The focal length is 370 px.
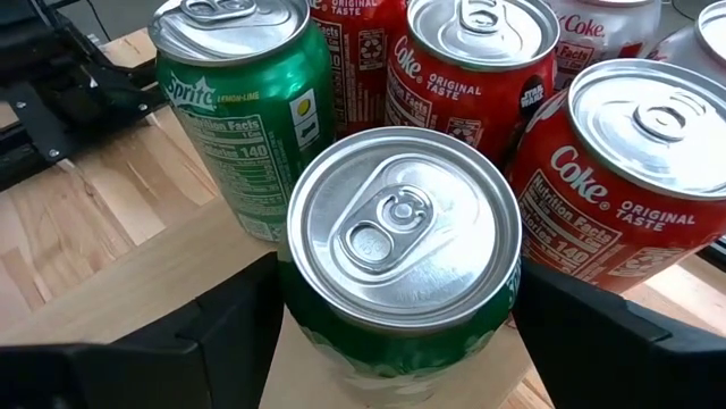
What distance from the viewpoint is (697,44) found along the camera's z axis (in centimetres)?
12.6

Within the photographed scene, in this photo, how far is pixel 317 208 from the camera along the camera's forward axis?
0.285ft

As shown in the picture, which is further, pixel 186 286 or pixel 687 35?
pixel 186 286

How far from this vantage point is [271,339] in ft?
0.295

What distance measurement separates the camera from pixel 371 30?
0.506 ft

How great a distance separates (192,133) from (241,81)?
34 millimetres

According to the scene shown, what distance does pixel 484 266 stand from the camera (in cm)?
7.9

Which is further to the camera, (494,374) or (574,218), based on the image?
(494,374)

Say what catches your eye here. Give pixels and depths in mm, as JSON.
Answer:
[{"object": "green Sprite can", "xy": [244, 108], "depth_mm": 126}]

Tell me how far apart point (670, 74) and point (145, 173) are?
469mm

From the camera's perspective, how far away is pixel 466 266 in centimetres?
7.9

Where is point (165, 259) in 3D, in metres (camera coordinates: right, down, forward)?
(-0.119, 0.032, 0.211)

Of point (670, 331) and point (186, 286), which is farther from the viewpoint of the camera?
point (186, 286)

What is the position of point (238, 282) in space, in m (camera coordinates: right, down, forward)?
(-0.029, 0.017, 0.082)

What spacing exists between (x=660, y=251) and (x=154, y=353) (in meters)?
0.125

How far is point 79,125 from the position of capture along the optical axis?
42.6 centimetres

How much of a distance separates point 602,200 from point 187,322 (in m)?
0.105

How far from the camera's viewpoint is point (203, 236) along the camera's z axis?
8.62 inches
